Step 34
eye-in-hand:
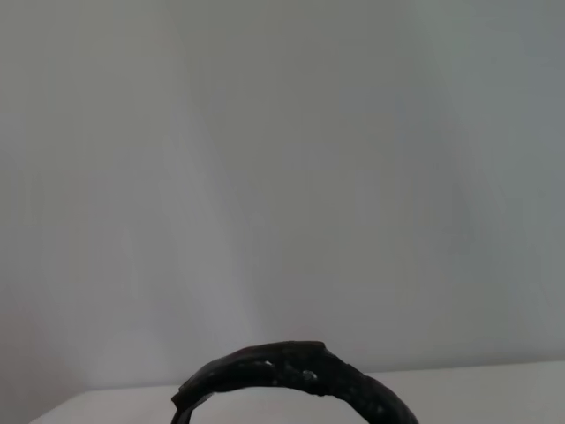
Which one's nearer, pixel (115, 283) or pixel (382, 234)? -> Pixel (382, 234)
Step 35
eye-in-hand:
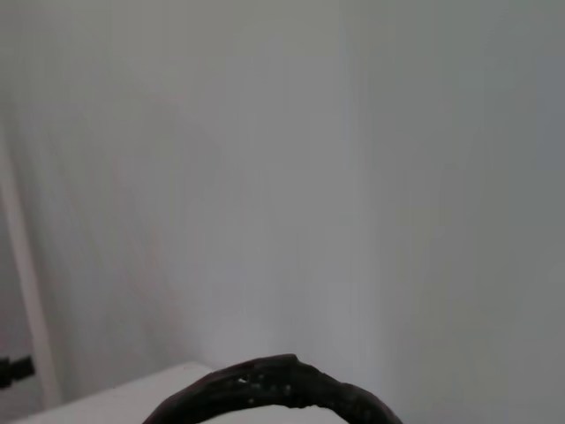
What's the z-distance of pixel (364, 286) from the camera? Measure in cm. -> 52.4 cm
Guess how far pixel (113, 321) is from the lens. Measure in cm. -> 104.3 cm
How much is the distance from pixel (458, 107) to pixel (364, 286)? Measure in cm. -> 19.7 cm
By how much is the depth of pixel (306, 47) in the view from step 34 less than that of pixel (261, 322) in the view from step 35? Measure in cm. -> 18.5 cm
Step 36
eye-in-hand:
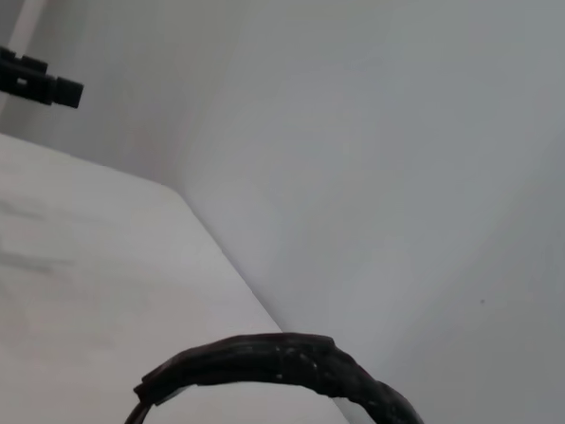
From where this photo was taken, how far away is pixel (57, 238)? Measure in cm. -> 50.5 cm
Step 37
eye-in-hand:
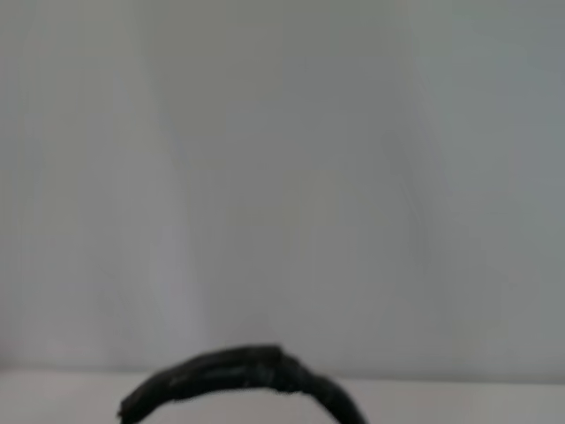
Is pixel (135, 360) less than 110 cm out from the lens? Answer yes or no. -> Yes
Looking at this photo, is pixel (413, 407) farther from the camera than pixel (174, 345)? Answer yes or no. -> No
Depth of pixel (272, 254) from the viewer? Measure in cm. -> 52.4 cm
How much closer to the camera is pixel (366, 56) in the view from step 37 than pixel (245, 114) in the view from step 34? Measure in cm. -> 9.7 cm
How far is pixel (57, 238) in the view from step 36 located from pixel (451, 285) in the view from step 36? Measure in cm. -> 33.5 cm
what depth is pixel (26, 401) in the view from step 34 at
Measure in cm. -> 93.3 cm
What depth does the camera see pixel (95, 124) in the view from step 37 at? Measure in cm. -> 58.0 cm
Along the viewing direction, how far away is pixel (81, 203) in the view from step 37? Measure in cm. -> 62.2 cm
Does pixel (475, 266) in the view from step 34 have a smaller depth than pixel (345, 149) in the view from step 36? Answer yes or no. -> Yes
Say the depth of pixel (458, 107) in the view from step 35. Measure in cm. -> 41.4 cm
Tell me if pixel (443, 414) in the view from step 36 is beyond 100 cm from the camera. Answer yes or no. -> No
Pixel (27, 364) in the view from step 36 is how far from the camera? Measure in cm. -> 35.2 cm
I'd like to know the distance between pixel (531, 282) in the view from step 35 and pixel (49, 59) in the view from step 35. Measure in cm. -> 93.4 cm
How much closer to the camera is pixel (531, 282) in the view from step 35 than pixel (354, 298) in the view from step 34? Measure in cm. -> 13.4 cm
